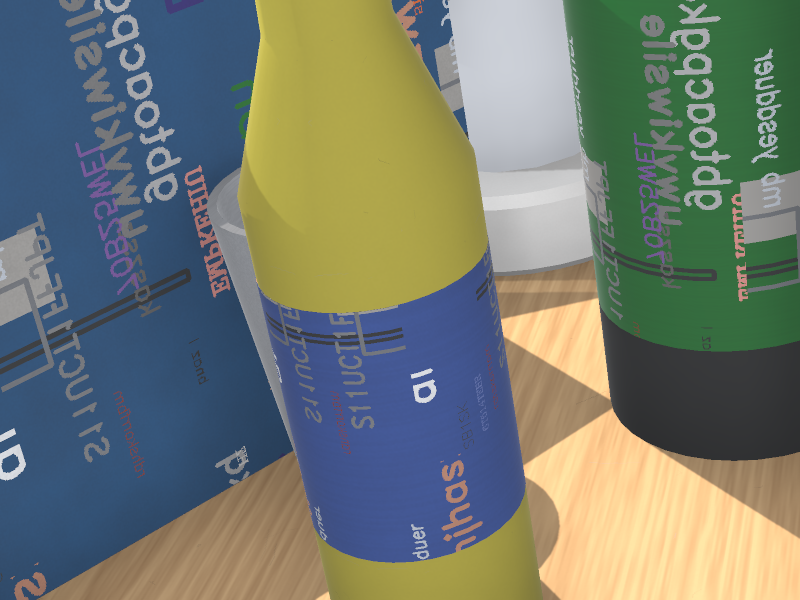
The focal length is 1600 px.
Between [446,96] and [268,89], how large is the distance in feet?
0.59

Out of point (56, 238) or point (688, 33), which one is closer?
point (688, 33)

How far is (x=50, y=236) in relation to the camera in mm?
463

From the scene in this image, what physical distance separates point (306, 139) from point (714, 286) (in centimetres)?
15.7

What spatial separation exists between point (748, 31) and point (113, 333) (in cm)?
20.7

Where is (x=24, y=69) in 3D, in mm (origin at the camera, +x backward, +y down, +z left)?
(-443, -64, 104)

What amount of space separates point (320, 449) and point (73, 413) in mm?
110

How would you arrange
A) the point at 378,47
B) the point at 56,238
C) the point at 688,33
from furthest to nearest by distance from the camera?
the point at 56,238
the point at 688,33
the point at 378,47

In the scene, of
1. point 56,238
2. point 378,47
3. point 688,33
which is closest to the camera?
point 378,47

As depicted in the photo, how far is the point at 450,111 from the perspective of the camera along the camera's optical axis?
0.39 m

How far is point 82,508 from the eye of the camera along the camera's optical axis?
0.50m

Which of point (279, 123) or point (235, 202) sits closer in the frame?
point (279, 123)

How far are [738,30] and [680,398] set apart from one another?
122 millimetres

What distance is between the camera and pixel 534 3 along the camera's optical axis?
0.61m

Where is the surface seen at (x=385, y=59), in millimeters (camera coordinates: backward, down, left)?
(-369, -56, 3)

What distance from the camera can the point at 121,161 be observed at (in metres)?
0.47

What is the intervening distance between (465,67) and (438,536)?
0.847ft

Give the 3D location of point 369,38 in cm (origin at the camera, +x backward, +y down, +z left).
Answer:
(-36.6, -6.0, 0.7)

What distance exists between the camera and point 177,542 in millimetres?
510

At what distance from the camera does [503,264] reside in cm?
62.7

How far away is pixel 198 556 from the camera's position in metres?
0.50

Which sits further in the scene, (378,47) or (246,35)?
(246,35)

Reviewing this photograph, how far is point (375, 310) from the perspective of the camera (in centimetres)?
38.0
